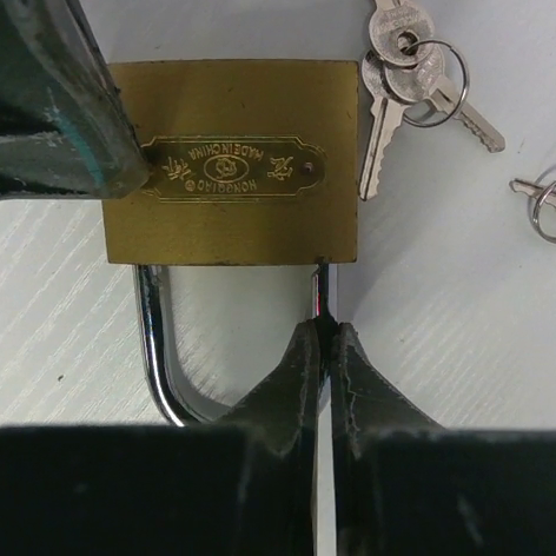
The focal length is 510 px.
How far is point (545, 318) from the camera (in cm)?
16.4
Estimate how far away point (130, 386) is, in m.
0.152
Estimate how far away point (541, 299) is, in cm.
16.3
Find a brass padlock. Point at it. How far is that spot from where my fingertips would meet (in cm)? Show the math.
Where the fingertips would meet: at (326, 332), depth ≈ 15.0 cm
Brass padlock: at (245, 125), depth ≈ 12.2 cm
Forward = object depth − fingertip depth = 12.2 − 15.0 = -2.8 cm
Right of the fingertips ≈ -1.9 cm
Down from the fingertips ≈ -5.3 cm
Total distance = √(forward² + right² + down²) = √((-2.8)² + (-1.9)² + (-5.3)²) = 6.3 cm
